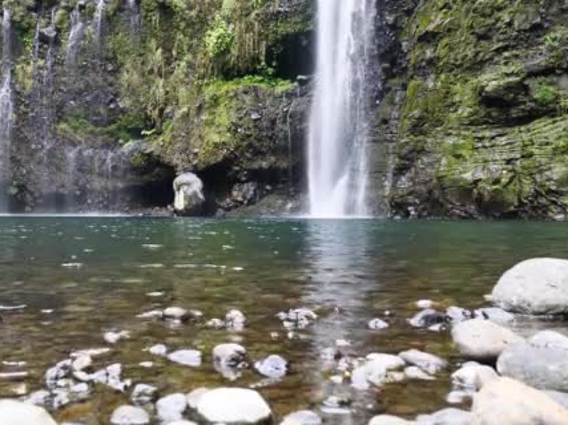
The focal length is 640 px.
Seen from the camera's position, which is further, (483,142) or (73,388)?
(483,142)

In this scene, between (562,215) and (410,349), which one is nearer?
(410,349)

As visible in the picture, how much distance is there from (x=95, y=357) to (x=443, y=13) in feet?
83.2

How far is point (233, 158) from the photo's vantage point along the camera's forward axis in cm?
2955

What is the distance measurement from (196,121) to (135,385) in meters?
27.4

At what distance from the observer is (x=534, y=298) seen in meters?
6.08

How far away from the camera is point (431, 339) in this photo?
5.10m

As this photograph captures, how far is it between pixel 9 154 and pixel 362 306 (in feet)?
97.9

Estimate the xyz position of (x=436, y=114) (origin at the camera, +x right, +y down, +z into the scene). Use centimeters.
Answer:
(599, -385, 2575)

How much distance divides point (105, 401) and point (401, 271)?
20.1 feet

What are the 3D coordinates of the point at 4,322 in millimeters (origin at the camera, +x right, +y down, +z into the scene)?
(-2430, 956, 5425)

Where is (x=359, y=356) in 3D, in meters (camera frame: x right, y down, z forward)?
(0.53, 1.02, 4.58)

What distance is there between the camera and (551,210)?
22.5m

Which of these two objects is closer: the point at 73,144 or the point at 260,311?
the point at 260,311

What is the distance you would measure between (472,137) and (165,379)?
73.7 ft

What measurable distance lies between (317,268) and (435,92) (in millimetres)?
18434

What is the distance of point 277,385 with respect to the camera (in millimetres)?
3922

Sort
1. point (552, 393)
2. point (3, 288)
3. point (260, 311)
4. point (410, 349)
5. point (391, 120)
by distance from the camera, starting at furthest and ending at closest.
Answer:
point (391, 120) > point (3, 288) > point (260, 311) > point (410, 349) > point (552, 393)

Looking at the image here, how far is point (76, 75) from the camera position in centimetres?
3343

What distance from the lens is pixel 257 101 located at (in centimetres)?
2952

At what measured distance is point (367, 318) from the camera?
588cm

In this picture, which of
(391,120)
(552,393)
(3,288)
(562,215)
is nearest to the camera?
(552,393)

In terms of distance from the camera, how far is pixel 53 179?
1268 inches
